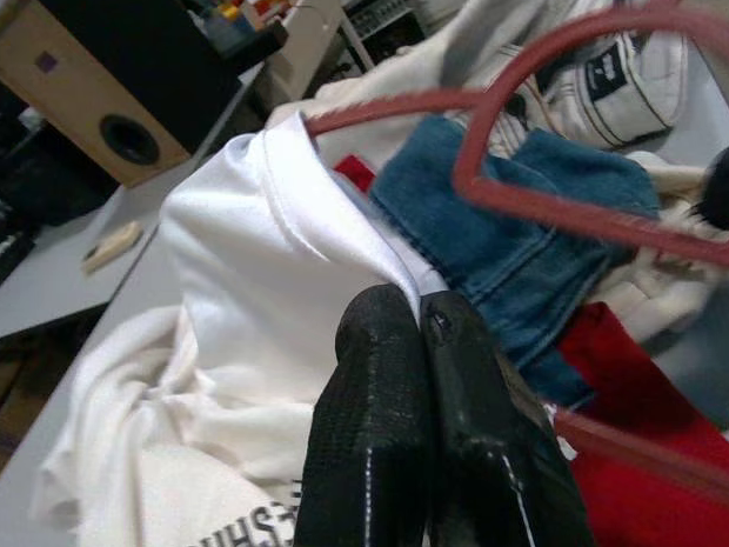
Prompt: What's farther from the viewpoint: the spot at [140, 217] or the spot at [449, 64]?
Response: The spot at [140, 217] is deeper.

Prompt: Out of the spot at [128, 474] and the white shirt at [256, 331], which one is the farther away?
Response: The spot at [128, 474] is more distant.

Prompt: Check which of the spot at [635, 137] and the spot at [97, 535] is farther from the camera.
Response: That would be the spot at [635, 137].

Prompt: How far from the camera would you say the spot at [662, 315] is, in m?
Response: The spot at [662, 315] sits about 0.223 metres away.

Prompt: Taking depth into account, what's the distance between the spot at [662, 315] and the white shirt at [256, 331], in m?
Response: Around 0.188 metres, point to point.

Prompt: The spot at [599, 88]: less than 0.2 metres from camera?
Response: No

